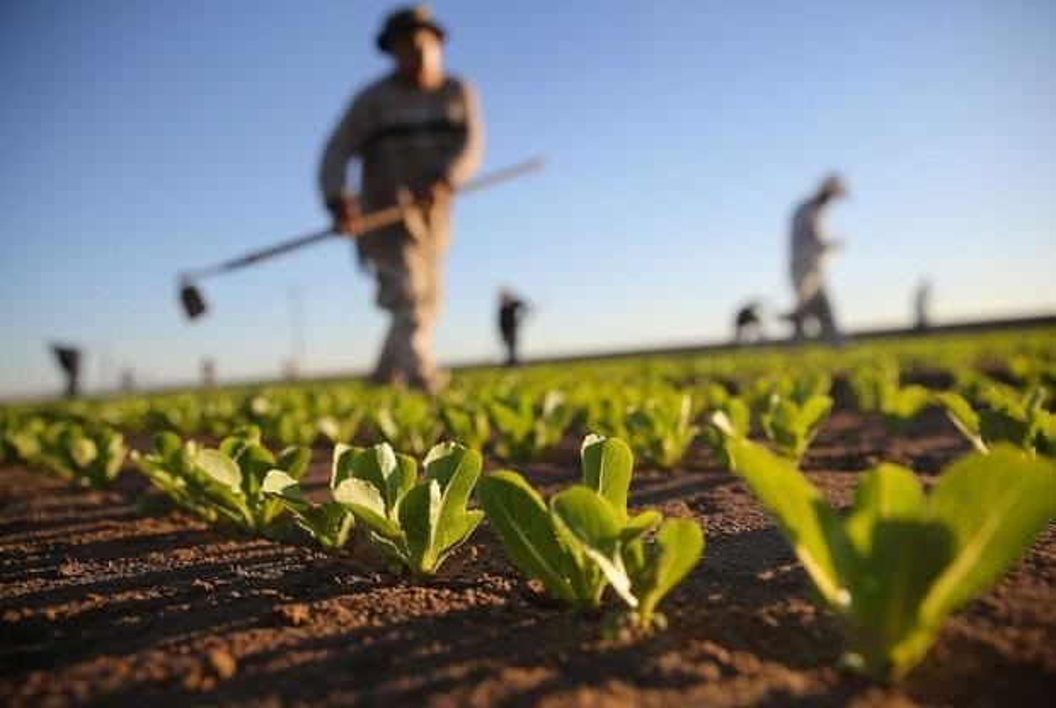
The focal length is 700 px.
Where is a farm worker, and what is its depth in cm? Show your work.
Location: (404, 167)
Edge pixels: (397, 382), (411, 11)
Size in pixels = √((411 − 397)² + (382 − 11)²) = 371 px
Physical size ≈ 162.7 cm
Depth = focal length × physical size / size in pixels = 700 × 162.7 / 371 = 307.0 cm
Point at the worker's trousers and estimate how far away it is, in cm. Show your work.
Location: (409, 295)
Edge pixels: (406, 382), (423, 215)
Size in pixels = √((423 − 406)² + (382 − 215)²) = 168 px
Physical size ≈ 74.0 cm
Depth = focal length × physical size / size in pixels = 700 × 74.0 / 168 = 308.3 cm
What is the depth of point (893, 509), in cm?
78.2
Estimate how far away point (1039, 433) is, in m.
1.12
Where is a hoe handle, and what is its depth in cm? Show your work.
Location: (367, 222)
Edge pixels: (183, 279), (540, 164)
Size in pixels = √((540 − 183)² + (279 − 164)²) = 375 px
Physical size ≈ 155.8 cm
Depth = focal length × physical size / size in pixels = 700 × 155.8 / 375 = 290.8 cm
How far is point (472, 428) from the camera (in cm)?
160.3
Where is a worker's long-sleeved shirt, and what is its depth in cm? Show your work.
Location: (404, 140)
Edge pixels: (319, 171), (479, 114)
Size in pixels = √((479 − 319)² + (171 − 114)²) = 170 px
Physical size ≈ 74.3 cm
Depth = focal length × physical size / size in pixels = 700 × 74.3 / 170 = 305.9 cm
